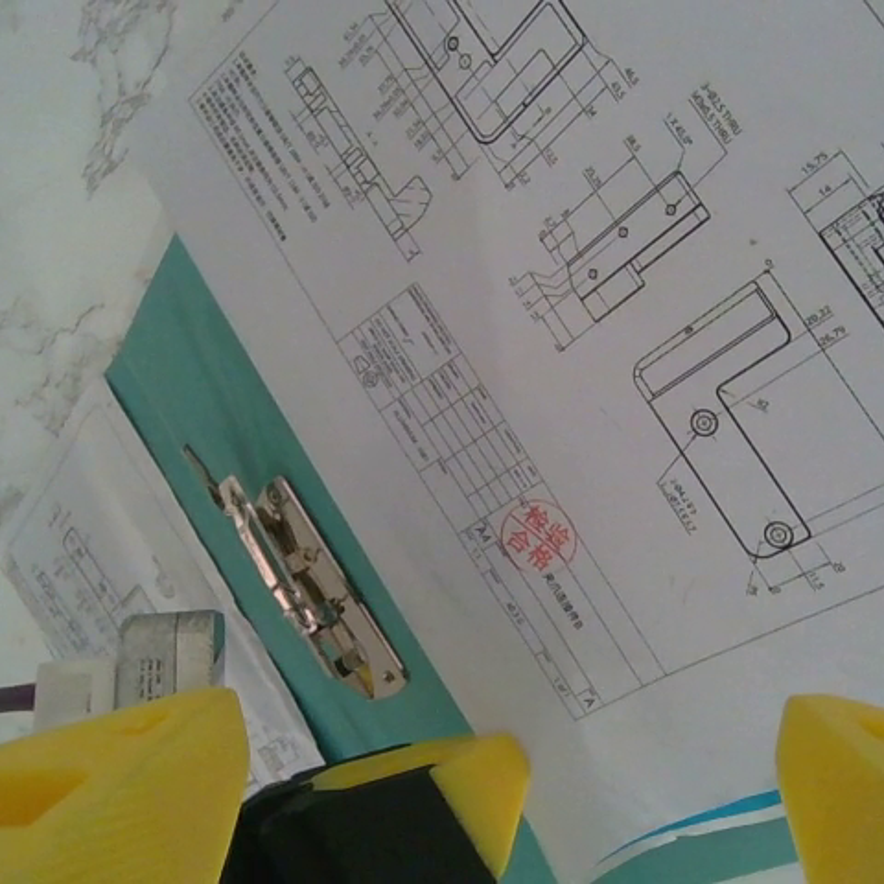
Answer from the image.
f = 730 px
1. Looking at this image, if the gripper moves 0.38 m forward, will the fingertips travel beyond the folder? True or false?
true
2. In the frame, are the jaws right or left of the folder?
right
